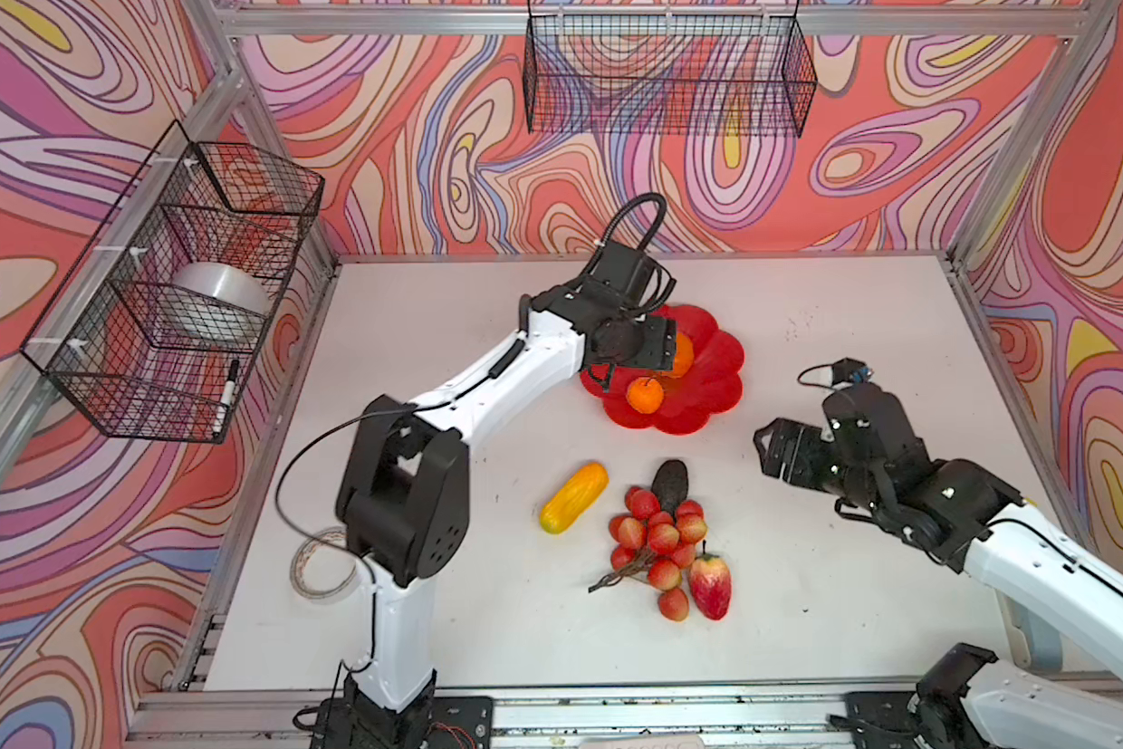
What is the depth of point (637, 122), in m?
1.089
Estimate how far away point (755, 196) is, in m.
1.197
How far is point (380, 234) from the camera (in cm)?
124.0
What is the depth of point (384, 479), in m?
0.532
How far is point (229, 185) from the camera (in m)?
0.990
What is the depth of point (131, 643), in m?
0.759
